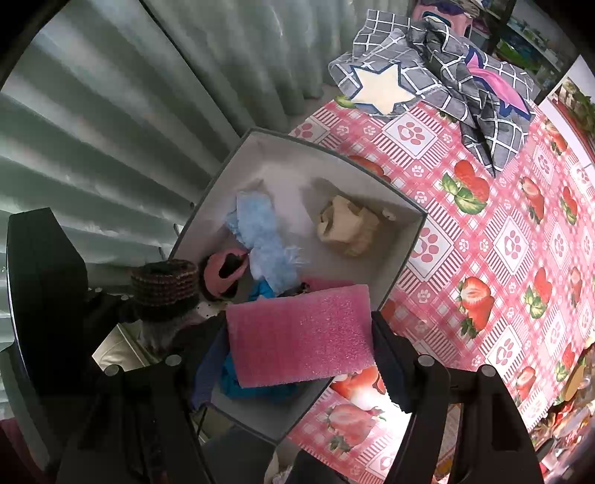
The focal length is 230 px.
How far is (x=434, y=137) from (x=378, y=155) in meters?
0.111

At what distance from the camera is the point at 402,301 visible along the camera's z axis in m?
0.272

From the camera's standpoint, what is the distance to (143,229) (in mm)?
699

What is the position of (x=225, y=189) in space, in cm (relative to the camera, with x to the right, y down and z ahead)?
(-8.4, -7.3, 24.1)

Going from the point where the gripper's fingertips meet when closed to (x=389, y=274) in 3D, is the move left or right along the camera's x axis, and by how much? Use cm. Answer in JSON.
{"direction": "right", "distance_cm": 8.6}

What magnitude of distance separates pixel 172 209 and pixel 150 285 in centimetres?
77.5

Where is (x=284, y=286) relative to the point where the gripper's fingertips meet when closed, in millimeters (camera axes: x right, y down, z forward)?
(-18, -1, 128)

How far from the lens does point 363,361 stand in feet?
0.335

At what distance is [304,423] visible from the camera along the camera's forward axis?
26.4 cm

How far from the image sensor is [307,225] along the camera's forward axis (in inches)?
11.57

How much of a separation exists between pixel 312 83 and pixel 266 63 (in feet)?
1.065

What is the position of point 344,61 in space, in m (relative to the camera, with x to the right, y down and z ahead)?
(0.078, -0.336, 0.288)

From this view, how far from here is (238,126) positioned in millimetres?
716

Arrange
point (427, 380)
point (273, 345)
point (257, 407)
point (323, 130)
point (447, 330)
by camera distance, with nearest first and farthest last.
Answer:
1. point (427, 380)
2. point (273, 345)
3. point (257, 407)
4. point (447, 330)
5. point (323, 130)

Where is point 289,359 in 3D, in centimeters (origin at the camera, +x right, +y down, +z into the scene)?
(-0.5, 5.1, 10.2)

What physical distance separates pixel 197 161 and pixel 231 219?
555 millimetres

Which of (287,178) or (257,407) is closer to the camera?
(257,407)

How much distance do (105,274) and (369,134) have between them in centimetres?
92.8

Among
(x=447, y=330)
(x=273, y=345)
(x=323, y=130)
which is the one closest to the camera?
(x=273, y=345)

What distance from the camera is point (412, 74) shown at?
0.792 feet

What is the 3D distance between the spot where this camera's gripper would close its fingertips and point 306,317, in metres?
0.025

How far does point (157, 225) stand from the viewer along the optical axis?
78.8cm

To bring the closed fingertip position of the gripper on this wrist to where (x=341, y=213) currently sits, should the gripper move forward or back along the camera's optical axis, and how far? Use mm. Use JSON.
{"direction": "forward", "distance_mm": 103}

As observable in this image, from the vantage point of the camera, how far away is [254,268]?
0.262 m

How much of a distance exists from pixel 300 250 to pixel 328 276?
51mm

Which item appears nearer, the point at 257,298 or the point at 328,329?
the point at 328,329

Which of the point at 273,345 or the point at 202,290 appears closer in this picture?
the point at 273,345
